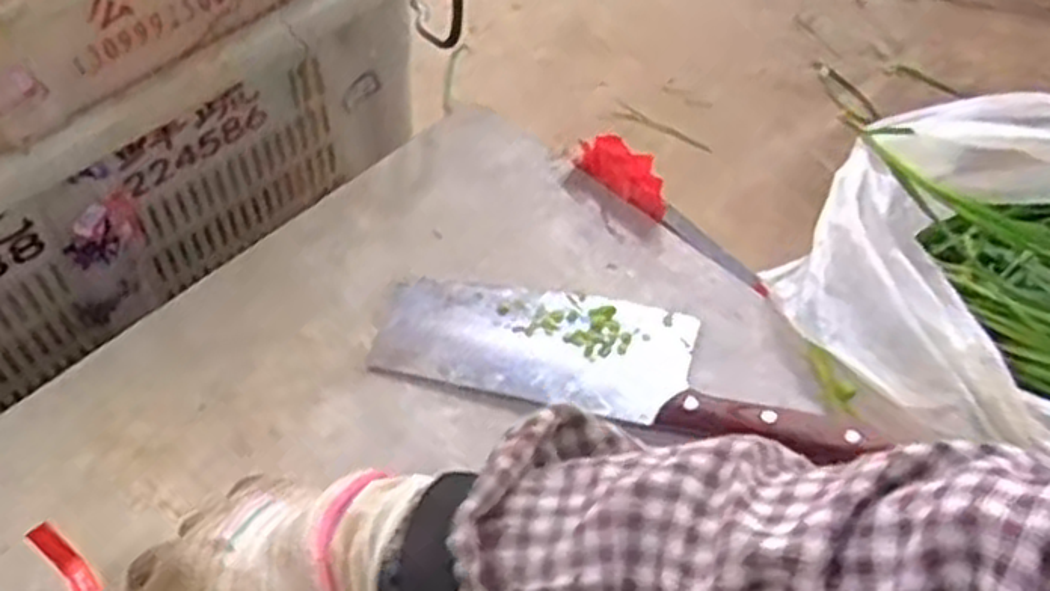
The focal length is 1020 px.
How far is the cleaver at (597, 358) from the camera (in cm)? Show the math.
Opposite edges: (375, 335), (891, 444)
Actual size ≈ 29.6 cm
Size in pixels = sqrt((891 - 375)^2 + (444 - 335)^2) = 527 px
Distance = focal length * actual size / size in pixels = 1020 * 29.6 / 527 = 57.3 cm
